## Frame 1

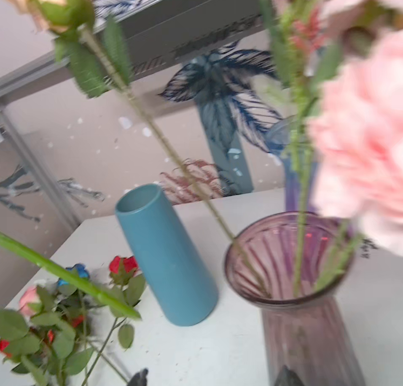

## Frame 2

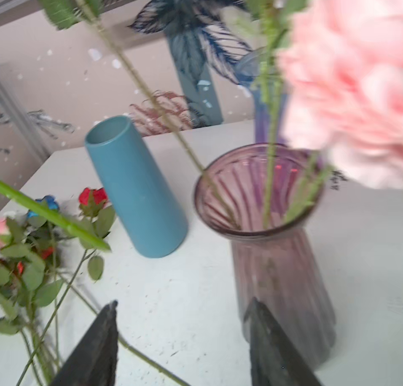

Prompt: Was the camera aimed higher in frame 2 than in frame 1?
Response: No.

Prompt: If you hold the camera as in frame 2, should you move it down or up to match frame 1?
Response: Up.

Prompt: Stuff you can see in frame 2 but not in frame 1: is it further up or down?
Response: Down.

